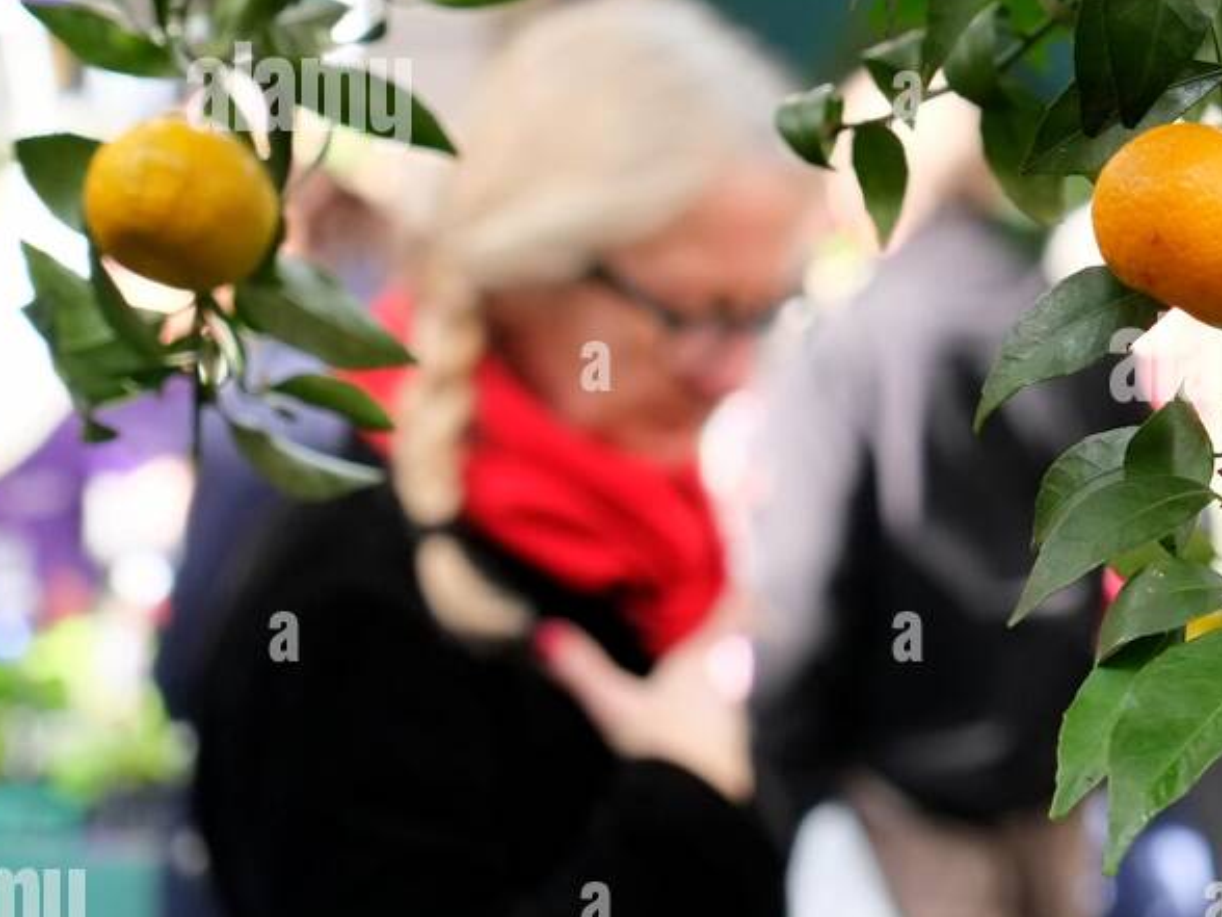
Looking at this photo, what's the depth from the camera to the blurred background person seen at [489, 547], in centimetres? 193.8 cm
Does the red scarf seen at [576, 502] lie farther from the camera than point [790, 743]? no
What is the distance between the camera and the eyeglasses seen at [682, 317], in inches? 81.2 in
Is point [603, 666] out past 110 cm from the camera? yes
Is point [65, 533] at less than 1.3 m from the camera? no
